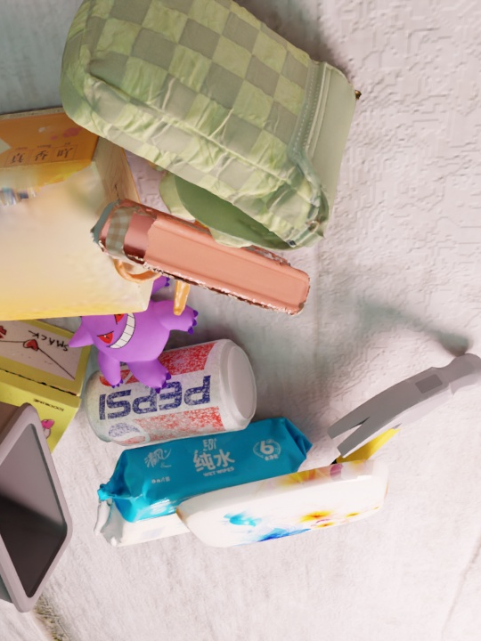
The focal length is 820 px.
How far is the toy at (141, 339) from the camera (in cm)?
66.7
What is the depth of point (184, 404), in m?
0.675
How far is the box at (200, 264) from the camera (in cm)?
55.3
